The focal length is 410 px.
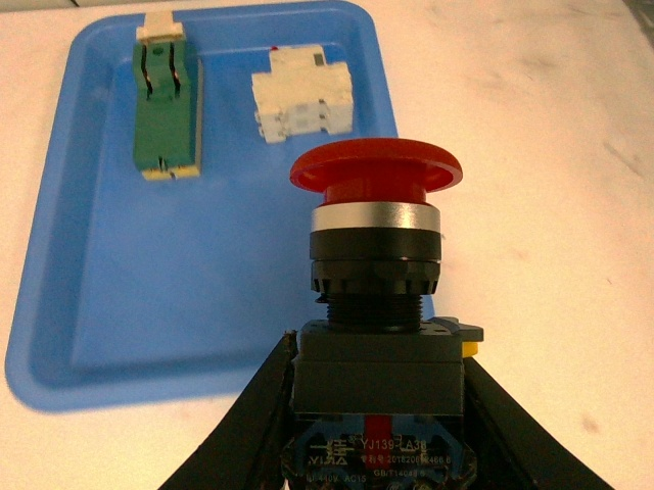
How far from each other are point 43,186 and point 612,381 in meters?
0.41

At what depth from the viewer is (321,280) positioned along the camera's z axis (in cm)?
8.3

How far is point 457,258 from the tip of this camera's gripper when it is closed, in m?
0.21

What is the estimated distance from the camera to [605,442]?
0.25 metres

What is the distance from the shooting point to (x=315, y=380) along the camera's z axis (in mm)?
76

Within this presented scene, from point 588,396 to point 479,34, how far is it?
1.070 ft

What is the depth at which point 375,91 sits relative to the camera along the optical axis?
1.013 feet

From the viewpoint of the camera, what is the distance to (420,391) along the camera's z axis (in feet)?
0.24

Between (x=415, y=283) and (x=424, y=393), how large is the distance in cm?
2.1

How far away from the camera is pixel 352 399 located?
0.07m

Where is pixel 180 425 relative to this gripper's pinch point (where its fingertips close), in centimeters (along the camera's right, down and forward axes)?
(-9.9, 8.6, 14.9)

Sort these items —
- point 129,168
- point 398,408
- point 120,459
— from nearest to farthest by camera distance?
point 398,408 → point 120,459 → point 129,168

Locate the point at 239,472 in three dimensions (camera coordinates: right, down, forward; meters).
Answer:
(-0.013, 0.033, 0.060)

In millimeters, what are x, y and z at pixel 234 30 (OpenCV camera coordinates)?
(-81, -194, 354)

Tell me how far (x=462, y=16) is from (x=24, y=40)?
0.42 meters

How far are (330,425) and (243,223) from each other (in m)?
0.24

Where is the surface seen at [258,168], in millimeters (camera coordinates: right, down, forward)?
(-54, -65, 321)

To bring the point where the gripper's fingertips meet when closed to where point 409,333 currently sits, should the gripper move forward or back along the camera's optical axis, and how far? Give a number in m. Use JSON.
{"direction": "back", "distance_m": 0.023}

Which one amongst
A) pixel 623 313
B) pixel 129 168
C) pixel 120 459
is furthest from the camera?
pixel 129 168

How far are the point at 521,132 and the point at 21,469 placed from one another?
0.43m

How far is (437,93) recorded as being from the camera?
1.168ft

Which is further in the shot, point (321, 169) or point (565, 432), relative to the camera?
point (565, 432)

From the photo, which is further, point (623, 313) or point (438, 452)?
point (623, 313)

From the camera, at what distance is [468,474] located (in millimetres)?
75

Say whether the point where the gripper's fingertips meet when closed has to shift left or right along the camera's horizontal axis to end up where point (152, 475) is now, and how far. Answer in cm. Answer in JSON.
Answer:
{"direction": "left", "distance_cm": 11.2}

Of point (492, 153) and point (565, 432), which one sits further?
point (492, 153)

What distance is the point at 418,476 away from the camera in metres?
0.07
